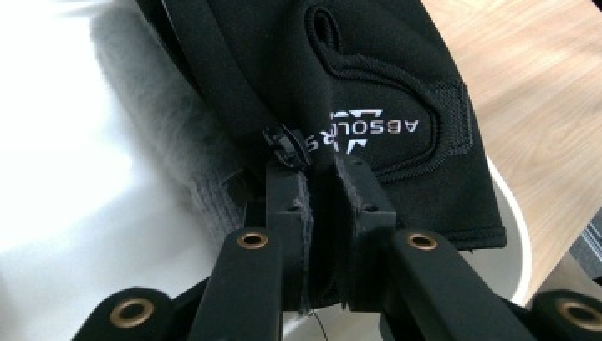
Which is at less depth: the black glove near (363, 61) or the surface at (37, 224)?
black glove near (363, 61)
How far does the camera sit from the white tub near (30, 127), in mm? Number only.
181
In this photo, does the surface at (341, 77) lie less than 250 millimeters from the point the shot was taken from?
Yes.
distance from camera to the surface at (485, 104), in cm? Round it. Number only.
34
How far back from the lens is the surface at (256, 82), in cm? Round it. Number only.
10
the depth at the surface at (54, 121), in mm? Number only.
187
